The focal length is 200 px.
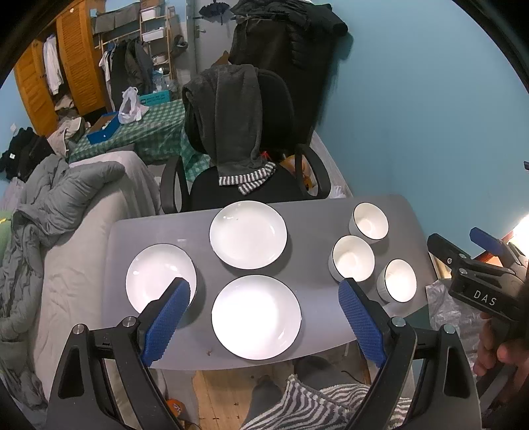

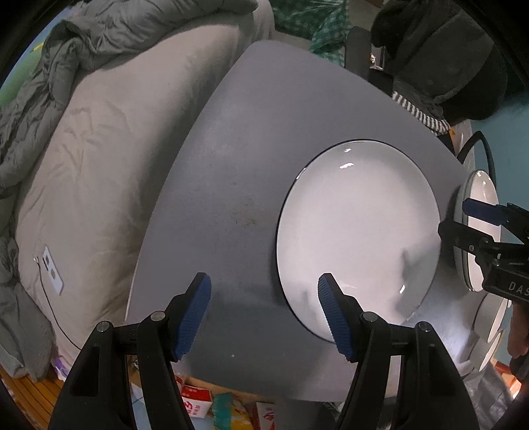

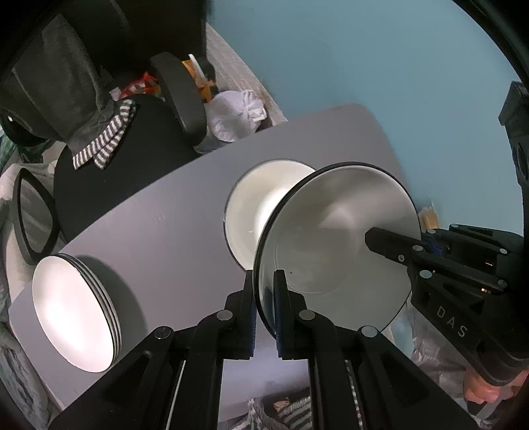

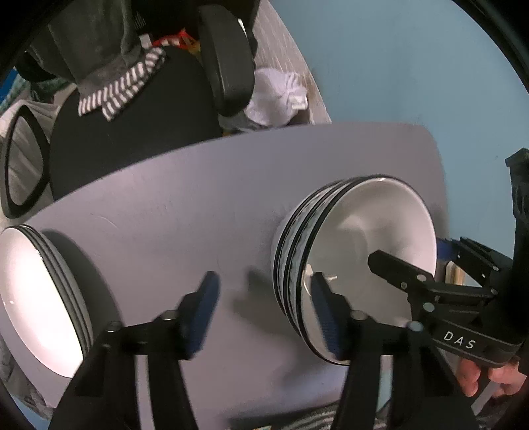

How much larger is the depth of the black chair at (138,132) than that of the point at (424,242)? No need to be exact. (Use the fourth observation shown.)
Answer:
23 cm
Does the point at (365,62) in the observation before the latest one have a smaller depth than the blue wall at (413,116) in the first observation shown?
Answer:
yes
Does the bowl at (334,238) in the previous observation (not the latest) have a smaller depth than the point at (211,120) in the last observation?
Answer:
yes
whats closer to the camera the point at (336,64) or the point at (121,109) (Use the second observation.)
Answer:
the point at (336,64)
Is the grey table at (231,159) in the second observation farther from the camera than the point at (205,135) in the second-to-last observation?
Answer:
no
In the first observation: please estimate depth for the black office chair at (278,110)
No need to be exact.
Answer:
73 cm
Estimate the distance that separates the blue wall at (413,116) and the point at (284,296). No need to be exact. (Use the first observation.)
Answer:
67 cm
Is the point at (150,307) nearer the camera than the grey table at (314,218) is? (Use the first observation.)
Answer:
yes
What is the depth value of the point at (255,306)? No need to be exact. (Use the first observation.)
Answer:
39 cm
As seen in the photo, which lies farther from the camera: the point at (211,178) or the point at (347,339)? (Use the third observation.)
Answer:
the point at (211,178)
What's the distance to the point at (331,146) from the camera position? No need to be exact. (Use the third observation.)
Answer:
27 cm
